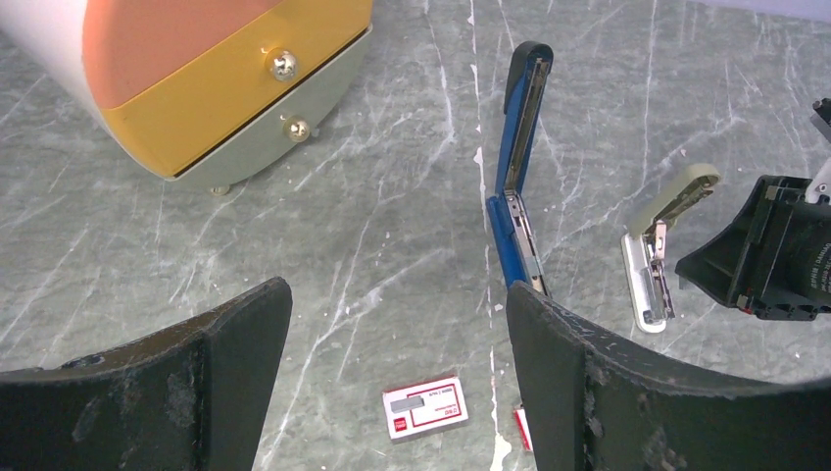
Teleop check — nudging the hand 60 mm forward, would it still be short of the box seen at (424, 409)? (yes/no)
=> No.
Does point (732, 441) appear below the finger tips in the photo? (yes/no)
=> Yes.
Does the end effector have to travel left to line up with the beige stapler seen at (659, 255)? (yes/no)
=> No.
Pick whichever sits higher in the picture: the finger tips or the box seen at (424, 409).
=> The finger tips.
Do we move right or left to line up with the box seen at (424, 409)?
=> right
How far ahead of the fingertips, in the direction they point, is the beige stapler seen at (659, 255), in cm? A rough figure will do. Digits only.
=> 17
